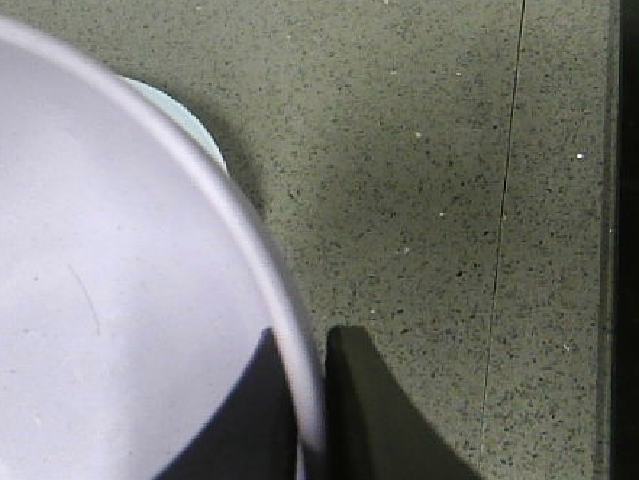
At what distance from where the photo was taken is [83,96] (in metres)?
0.13

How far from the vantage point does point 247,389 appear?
0.312ft

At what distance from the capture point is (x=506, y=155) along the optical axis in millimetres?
423

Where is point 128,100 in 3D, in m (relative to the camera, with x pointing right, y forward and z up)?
(-0.031, 0.115, 0.023)

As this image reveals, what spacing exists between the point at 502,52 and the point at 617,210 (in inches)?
5.00

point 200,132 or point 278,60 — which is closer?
point 200,132

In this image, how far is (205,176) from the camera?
0.11 m

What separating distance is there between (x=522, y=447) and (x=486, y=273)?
0.297 ft

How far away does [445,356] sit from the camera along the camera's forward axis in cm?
37.8

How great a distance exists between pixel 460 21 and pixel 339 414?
1.375 ft

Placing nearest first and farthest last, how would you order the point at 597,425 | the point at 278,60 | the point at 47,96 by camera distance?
the point at 47,96, the point at 597,425, the point at 278,60

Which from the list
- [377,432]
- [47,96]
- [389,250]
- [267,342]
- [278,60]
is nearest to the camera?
[377,432]

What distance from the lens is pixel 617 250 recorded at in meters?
0.39

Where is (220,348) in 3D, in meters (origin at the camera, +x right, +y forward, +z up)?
(-0.019, 0.141, -0.021)

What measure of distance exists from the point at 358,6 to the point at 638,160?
0.672 feet

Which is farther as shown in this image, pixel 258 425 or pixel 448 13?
pixel 448 13

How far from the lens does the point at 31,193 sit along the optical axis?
15.1 cm

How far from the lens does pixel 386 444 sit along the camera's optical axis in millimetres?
83

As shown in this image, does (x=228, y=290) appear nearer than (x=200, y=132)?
Yes

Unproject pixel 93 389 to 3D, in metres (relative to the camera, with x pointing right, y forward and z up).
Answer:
(-0.048, 0.157, -0.032)

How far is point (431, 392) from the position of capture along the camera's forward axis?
371 mm

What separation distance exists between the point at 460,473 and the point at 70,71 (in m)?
0.09

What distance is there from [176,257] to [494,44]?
0.37m
